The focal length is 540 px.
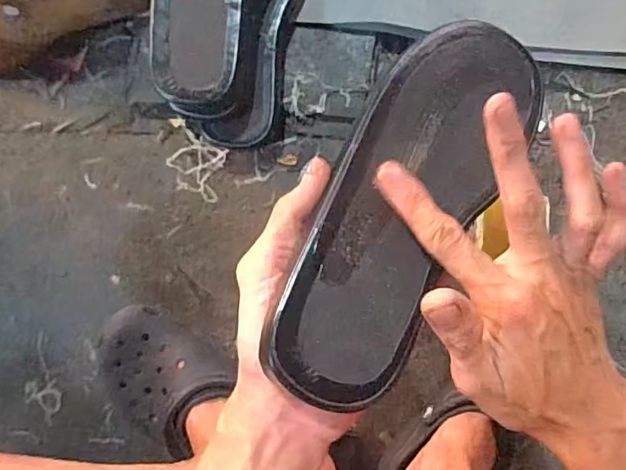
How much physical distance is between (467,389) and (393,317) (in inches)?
2.13

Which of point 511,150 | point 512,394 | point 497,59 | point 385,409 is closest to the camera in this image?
point 511,150

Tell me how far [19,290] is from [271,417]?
409 mm

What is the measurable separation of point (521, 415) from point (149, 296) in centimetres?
40.4

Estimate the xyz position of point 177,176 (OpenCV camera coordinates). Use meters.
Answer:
(-0.130, -0.060, 0.571)

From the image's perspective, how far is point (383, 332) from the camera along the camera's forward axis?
0.899ft

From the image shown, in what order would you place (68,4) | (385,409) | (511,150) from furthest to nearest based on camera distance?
(385,409)
(68,4)
(511,150)

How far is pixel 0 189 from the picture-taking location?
593 millimetres

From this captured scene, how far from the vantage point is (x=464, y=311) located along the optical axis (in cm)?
24.9

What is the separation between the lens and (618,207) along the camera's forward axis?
0.262 metres

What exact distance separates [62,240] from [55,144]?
0.317ft

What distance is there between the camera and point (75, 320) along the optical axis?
23.17 inches

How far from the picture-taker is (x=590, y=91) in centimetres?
53.7

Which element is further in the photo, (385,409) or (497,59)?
(385,409)

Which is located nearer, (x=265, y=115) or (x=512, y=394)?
(x=512, y=394)

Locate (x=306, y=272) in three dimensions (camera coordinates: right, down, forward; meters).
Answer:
(-0.001, 0.018, 0.265)

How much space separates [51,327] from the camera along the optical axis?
0.593 m

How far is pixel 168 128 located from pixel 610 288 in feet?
1.591

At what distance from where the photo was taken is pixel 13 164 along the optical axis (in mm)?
595

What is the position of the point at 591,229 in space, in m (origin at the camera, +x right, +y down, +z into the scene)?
(0.139, -0.002, 0.249)

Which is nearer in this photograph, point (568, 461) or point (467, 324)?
point (467, 324)

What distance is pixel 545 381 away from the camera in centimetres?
26.8

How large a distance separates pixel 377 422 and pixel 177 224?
29.3 cm
